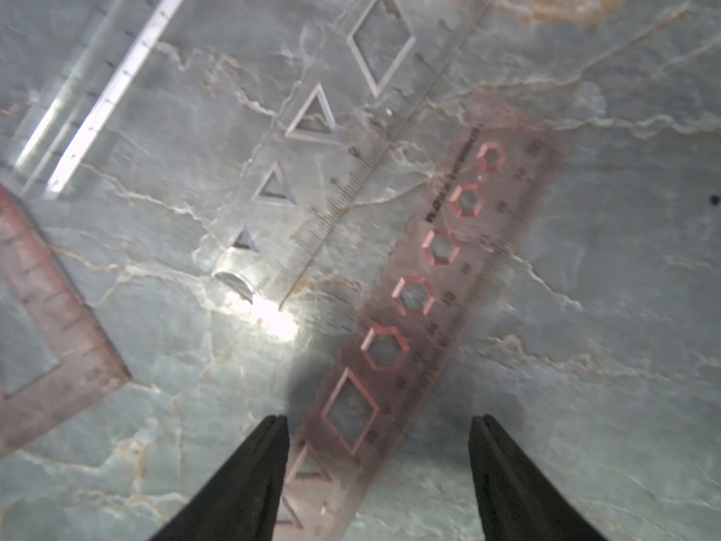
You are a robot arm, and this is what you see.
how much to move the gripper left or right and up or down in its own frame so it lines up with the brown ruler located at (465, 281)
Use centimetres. Shift 2.8cm right and 4.1cm up.
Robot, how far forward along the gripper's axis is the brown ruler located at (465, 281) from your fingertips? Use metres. It's 0.020m.
